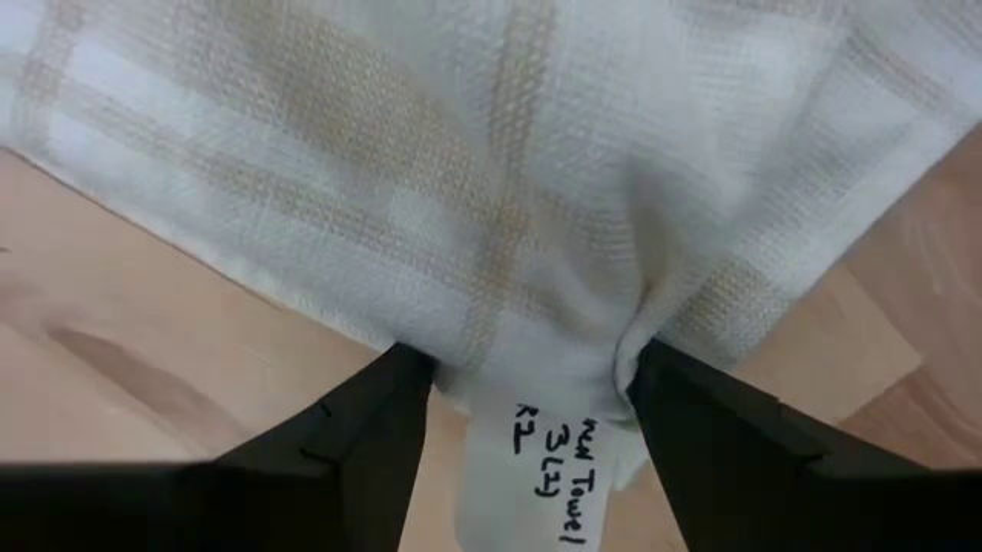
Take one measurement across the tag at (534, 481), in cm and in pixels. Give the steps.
True size ≈ 3.4 cm
Opposite edges: (463, 471), (607, 492)
Size in the image = √((607 − 463)² + (492 − 471)²) = 146 px
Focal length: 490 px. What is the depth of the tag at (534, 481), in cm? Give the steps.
Distance = focal length × true size / size in the image = 490 × 3.4 / 146 = 11.4 cm
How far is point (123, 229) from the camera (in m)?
0.09
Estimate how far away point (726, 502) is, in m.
0.07
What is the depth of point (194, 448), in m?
0.11
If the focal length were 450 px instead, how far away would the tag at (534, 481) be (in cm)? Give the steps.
Distance = focal length × true size / size in the image = 450 × 3.4 / 146 = 10.5 cm
